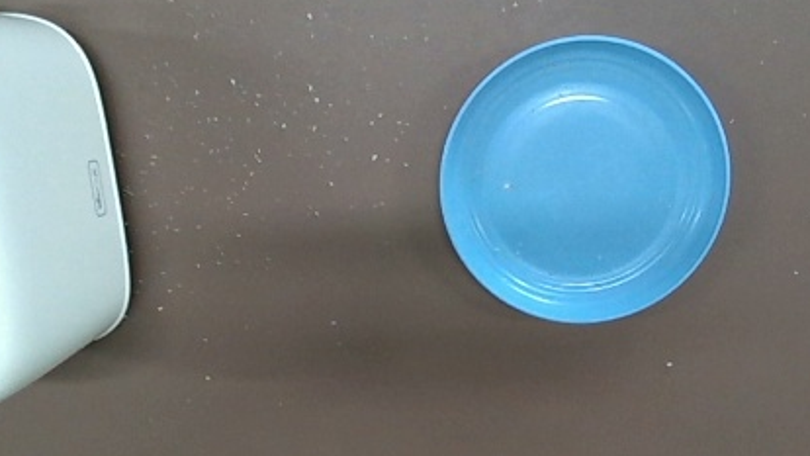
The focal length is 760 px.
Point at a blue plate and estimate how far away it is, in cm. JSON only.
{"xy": [585, 171], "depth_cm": 53.3}
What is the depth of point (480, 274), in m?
0.538
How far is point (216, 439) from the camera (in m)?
0.595
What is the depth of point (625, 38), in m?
0.517
